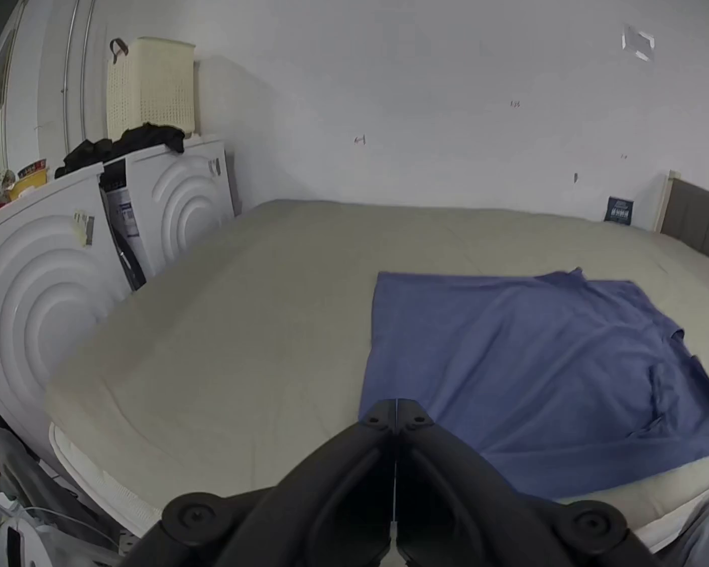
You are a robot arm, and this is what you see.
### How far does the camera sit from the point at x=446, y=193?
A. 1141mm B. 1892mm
A. 1141mm

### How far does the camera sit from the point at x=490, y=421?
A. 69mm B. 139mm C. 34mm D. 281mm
D. 281mm

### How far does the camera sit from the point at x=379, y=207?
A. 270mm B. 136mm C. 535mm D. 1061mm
D. 1061mm

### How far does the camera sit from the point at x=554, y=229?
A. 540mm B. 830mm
B. 830mm

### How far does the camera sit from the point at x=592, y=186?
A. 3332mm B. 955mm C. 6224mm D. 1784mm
B. 955mm

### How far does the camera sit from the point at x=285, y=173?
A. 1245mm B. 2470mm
A. 1245mm

